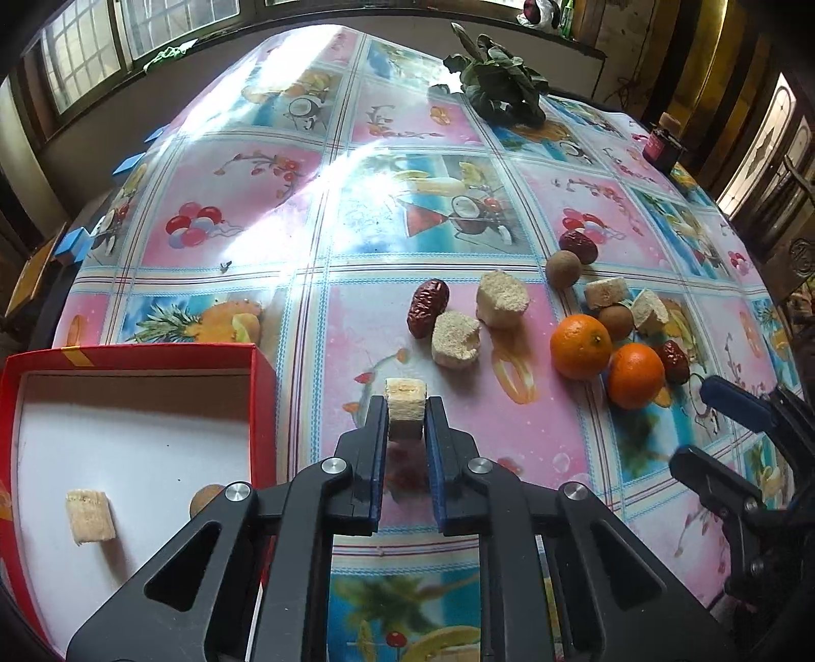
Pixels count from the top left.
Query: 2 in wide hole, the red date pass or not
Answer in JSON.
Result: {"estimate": true}
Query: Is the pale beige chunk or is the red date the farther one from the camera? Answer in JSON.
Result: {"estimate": "red date"}
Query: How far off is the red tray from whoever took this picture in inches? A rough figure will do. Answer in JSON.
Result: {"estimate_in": 4}
